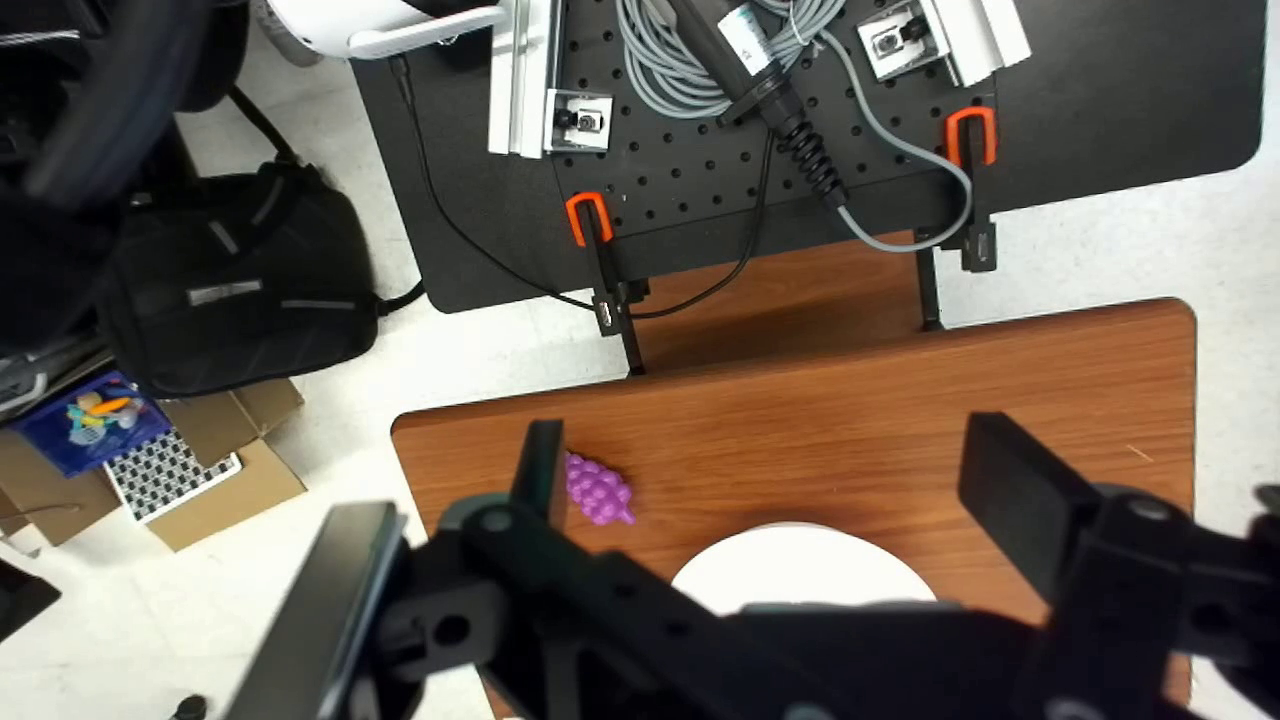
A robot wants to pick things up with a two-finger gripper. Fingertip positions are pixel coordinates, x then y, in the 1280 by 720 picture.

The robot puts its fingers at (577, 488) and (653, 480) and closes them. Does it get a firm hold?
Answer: Yes

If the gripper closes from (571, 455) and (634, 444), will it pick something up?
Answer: No

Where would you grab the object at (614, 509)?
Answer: [[583, 489], [645, 479]]

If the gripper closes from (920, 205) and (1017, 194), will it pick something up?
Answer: Yes

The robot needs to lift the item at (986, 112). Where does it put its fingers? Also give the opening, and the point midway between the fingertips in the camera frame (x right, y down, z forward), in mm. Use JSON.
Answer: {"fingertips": [[934, 201], [1004, 173]], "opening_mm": 45, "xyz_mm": [220, -117, 493]}

